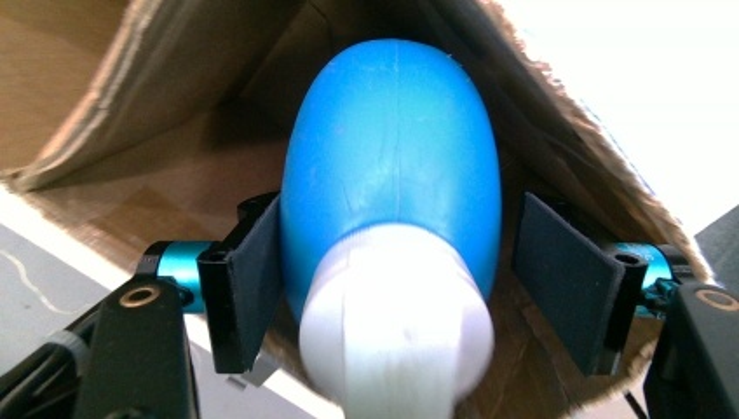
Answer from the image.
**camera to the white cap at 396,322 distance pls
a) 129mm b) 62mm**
b

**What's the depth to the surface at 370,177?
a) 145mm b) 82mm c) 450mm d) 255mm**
b

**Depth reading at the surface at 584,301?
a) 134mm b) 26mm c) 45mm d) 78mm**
d

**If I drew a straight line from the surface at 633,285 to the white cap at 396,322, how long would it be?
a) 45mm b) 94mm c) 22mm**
a

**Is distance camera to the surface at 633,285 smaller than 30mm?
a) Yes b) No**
b

